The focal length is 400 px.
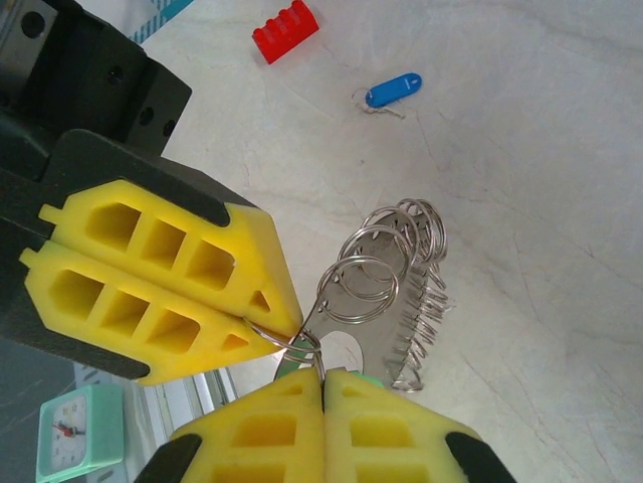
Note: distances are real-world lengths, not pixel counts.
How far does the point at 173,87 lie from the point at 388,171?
0.209 meters

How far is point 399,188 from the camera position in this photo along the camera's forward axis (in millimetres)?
304

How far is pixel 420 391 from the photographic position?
248 millimetres

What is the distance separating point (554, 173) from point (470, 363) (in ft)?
0.455

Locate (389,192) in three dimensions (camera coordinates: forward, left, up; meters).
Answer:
(0.306, -0.056, 0.039)

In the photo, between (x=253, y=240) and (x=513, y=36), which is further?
(x=513, y=36)

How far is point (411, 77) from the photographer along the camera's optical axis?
1.089 ft

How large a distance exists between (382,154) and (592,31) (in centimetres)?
17.5

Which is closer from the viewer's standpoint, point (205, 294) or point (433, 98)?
point (205, 294)

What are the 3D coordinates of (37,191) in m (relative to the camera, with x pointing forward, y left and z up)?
(0.085, 0.061, 0.011)

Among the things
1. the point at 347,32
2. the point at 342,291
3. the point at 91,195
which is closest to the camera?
the point at 91,195

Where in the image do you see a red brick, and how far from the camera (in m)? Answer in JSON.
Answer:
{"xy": [283, 31], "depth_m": 0.397}

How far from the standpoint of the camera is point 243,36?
450mm

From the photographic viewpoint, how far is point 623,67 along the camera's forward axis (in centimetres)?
27.0

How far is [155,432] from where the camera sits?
31.0 cm

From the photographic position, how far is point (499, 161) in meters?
0.281

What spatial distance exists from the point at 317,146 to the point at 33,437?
1.210ft

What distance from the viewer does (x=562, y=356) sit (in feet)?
0.739
